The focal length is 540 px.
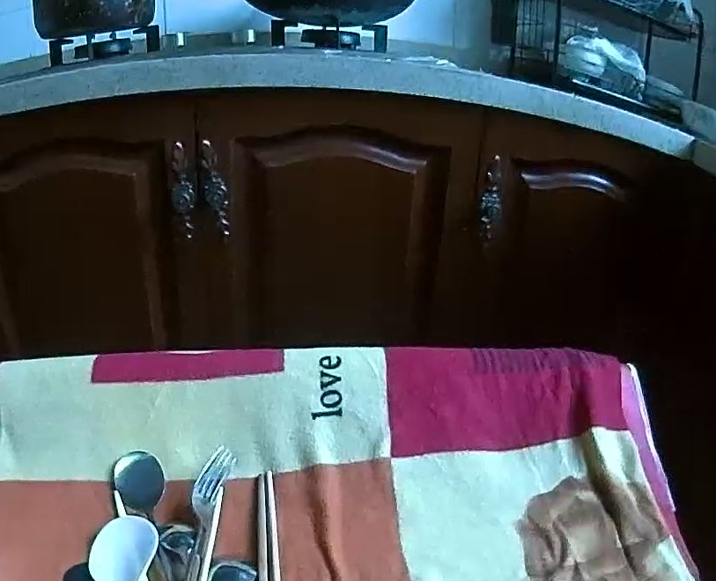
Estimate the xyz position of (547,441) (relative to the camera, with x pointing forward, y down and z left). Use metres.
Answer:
(0.437, 0.119, -0.166)

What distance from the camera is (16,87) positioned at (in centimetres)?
59.9

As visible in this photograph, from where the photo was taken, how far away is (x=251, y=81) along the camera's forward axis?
666mm

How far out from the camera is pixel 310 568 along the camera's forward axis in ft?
1.048

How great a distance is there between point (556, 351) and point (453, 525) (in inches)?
8.32

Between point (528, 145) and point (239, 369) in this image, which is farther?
point (528, 145)

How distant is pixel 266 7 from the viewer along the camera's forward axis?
0.862m

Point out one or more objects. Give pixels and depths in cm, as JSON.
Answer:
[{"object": "patchwork blanket", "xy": [507, 521], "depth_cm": 37.1}, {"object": "curved grey countertop", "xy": [331, 73], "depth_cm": 67.8}]

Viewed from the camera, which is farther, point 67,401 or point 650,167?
point 650,167

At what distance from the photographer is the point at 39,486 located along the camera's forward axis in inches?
13.57

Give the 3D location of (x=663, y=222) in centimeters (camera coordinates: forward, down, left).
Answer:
(85.5, -15.5, -54.1)

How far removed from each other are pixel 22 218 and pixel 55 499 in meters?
0.527

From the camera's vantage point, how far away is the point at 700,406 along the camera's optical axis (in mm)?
735

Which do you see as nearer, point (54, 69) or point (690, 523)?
point (690, 523)

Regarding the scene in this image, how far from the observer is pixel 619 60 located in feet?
3.408

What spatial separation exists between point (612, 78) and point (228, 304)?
959 millimetres

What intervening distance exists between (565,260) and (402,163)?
0.319 metres

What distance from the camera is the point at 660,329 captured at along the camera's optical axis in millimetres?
910
